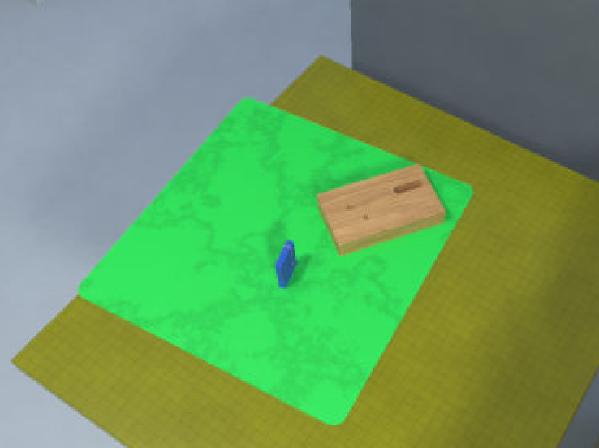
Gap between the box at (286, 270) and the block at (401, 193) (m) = 0.060
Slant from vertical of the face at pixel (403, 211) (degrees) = 90
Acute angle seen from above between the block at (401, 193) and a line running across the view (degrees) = 18
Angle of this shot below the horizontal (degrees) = 54
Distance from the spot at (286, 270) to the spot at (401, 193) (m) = 0.209
